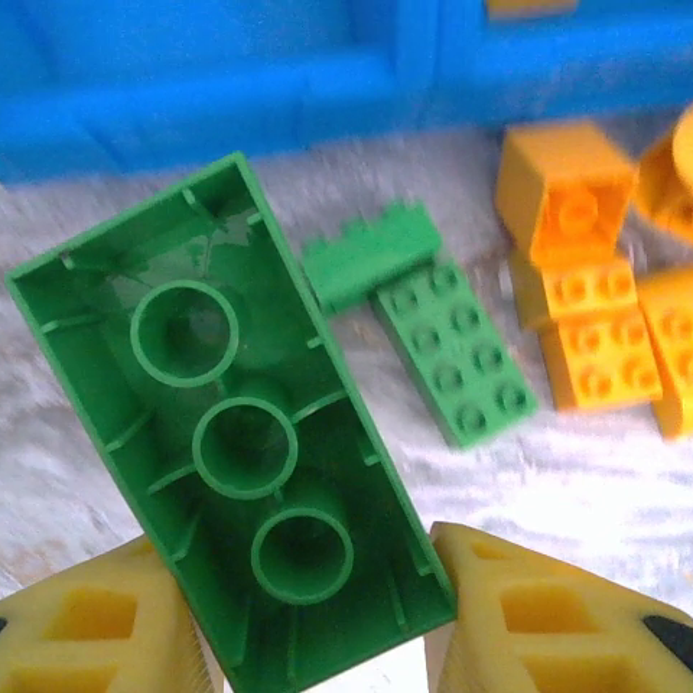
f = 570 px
A grasp on the small green brick located at (467,376) requires a jaw opening of about 3.4 cm.
At full length, the small green brick located at (467,376) measures close to 6.4 cm.
Measured from the camera, the closer of the bigger green brick located at (178,324) and the small green brick located at (467,376) is the bigger green brick.
The direct distance between the bigger green brick located at (178,324) and the blue tray located at (168,90) works out to 11.8 cm.
